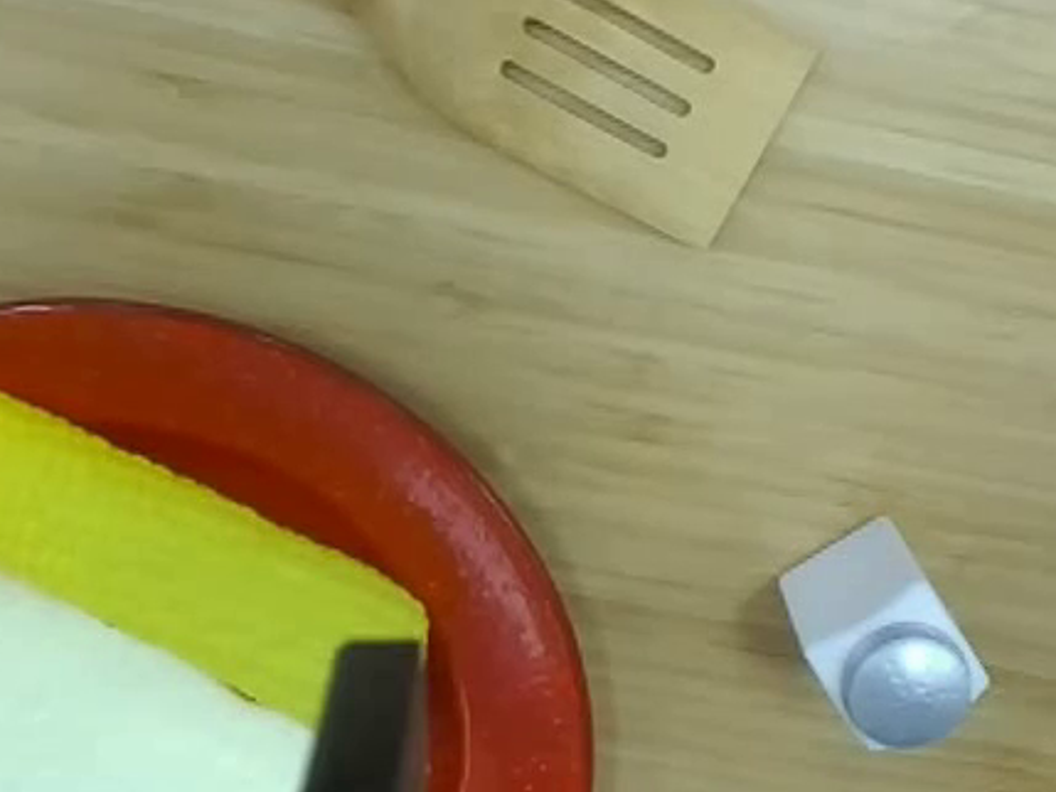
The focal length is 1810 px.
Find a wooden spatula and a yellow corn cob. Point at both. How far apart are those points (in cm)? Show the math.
Wooden spatula: pixel (562, 43), depth ≈ 43.1 cm
Yellow corn cob: pixel (60, 510), depth ≈ 42.2 cm
Difference across the image ≈ 16.2 cm
Depth difference = 43.1 − 42.2 = 0.9 cm
Straight-line distance = √(difference across the image² + depth difference²) = √(16.2² + 0.9²) = 16.2 cm
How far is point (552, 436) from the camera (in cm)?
47.3
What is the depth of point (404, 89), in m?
0.435
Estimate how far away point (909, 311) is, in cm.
46.7
